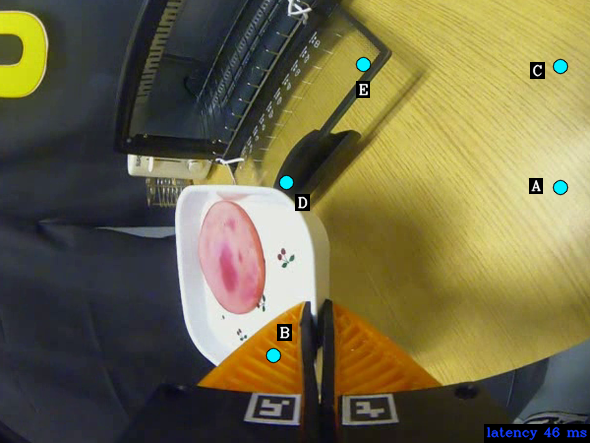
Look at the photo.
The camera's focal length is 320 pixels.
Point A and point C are 0.087 m apart.
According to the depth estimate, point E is 0.239 m from the camera.
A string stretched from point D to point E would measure 0.138 m.
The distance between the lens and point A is 0.135 m.
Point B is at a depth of 0.104 m.
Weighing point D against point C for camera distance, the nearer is point C.
